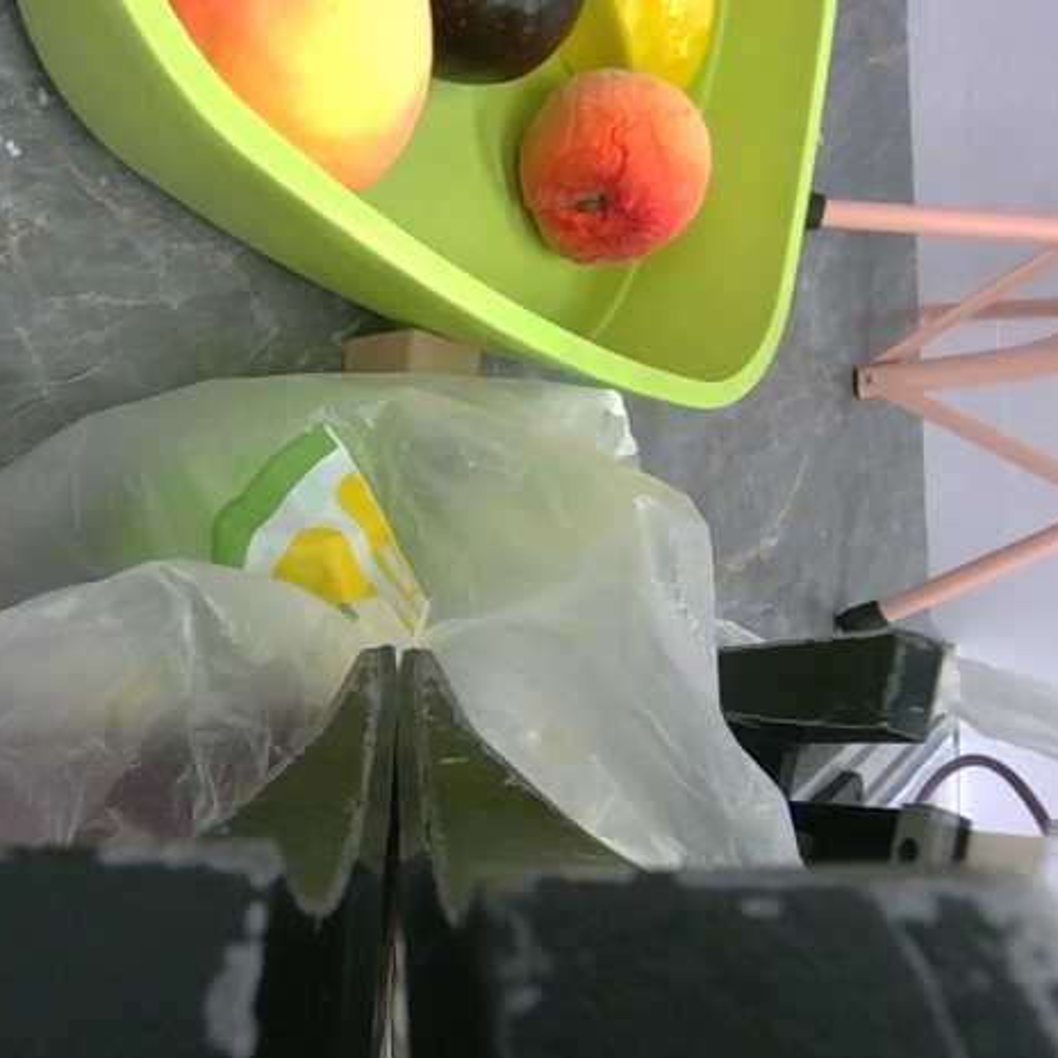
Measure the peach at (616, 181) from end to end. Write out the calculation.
True span: about 6.1 cm
Edges: (616, 69), (616, 262)
Apparent span = 262 - 69 = 193 px
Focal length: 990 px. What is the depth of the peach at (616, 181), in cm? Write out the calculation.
Distance from the camera = focal length * true span / apparent span = 990 * 6.1 / 193 = 31.3 cm
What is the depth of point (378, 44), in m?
0.206
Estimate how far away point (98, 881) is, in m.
0.033
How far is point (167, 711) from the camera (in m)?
0.166
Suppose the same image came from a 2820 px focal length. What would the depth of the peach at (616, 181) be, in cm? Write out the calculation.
Distance from the camera = focal length * true span / apparent span = 2820 * 6.1 / 193 = 89.1 cm
